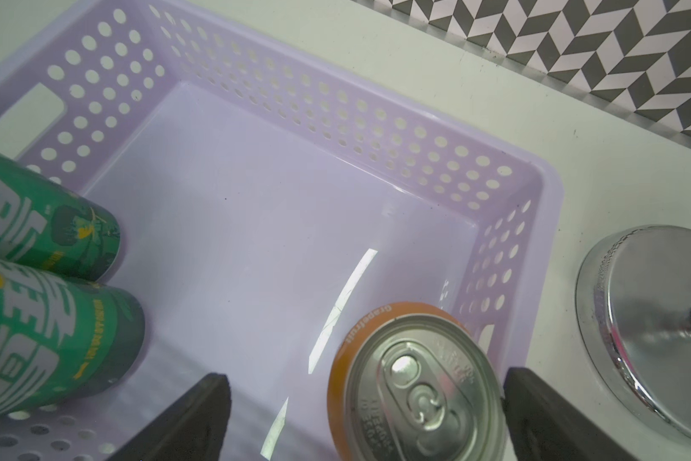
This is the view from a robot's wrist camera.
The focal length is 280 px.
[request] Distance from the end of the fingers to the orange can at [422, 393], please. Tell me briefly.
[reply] My estimate: 2.1 centimeters.
